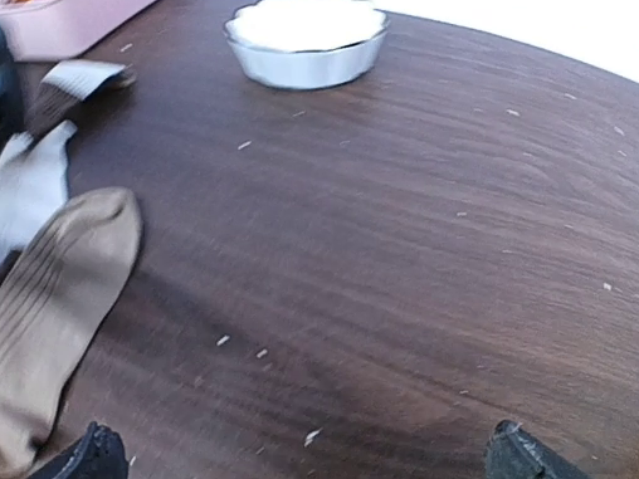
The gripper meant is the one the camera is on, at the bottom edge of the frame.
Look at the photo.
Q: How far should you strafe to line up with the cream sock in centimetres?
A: Left: 21.6 centimetres
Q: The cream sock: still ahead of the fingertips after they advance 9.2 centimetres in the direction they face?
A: Yes
